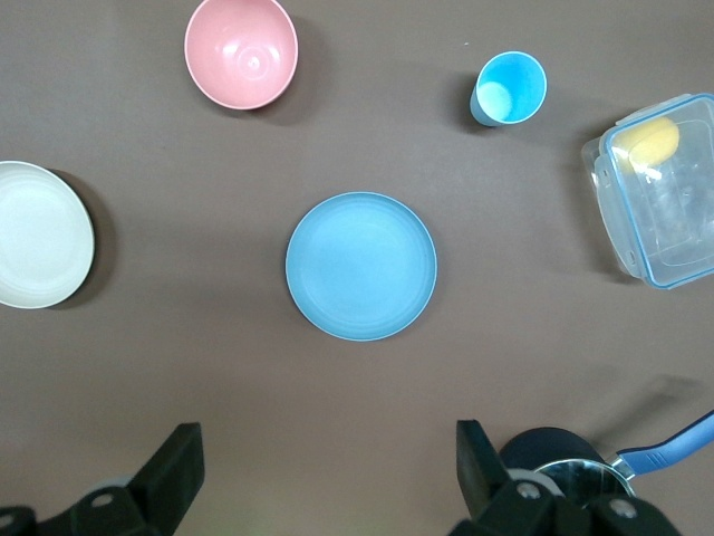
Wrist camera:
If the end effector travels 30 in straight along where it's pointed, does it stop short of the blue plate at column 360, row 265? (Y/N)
N
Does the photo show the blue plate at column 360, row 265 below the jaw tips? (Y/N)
N
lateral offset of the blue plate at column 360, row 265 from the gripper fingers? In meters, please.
right by 0.016
